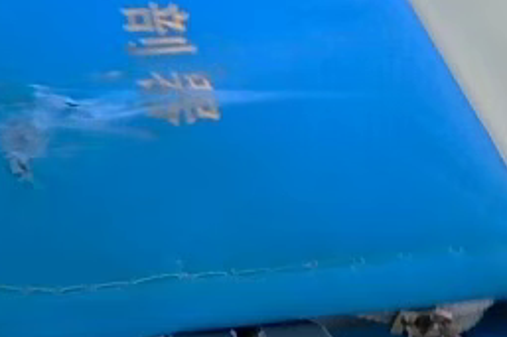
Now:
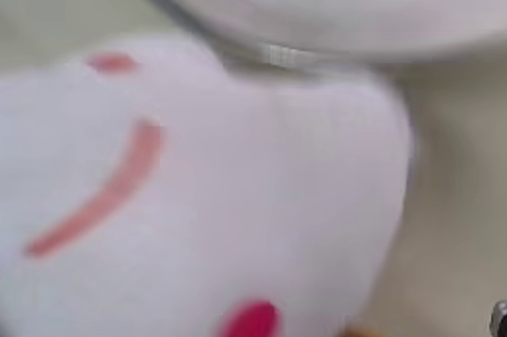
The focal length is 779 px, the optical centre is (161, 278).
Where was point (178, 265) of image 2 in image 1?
out of view
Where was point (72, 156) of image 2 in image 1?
out of view
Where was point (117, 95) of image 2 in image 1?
out of view
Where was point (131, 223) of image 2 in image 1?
out of view
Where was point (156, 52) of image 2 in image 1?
out of view
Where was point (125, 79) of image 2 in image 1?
out of view
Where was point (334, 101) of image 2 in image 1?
out of view
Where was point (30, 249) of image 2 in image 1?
out of view
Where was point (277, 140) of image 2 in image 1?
out of view
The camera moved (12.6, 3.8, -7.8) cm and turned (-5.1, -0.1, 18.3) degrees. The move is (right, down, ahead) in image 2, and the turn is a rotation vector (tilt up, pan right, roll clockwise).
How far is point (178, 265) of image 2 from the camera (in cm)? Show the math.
Same point in image 1: out of view, so can't triangulate
Estimated depth ≈ 8.7 cm
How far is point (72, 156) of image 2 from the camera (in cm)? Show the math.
Same point in image 1: out of view, so can't triangulate
Estimated depth ≈ 9.4 cm
